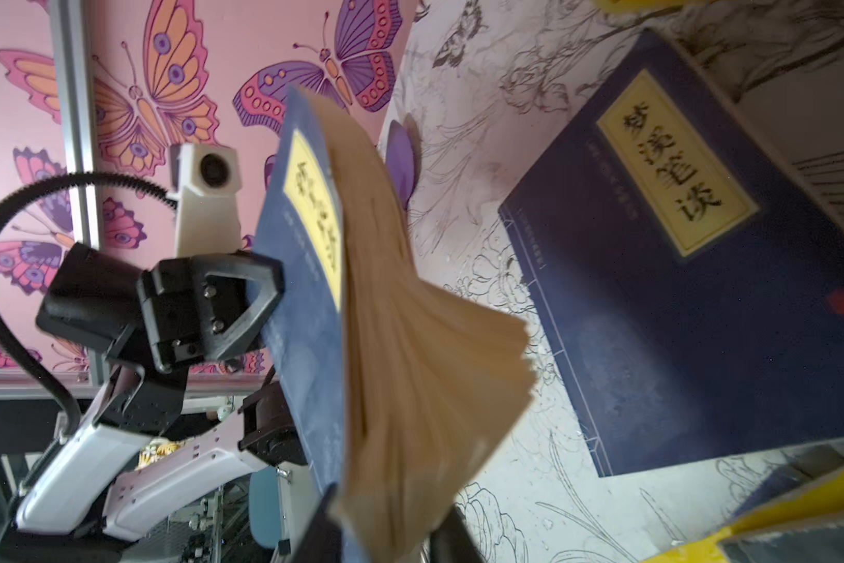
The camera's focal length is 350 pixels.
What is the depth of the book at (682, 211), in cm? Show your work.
Real size ≈ 18.6 cm
Opposite edges: (624, 58), (771, 447)
Apparent size = sqrt((771 - 624)^2 + (447 - 58)^2) = 416 px
Distance from the camera = focal length * real size / apparent size = 350 * 18.6 / 416 = 15.6 cm
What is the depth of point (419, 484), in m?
0.078
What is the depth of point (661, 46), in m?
0.174
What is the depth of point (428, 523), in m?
0.077
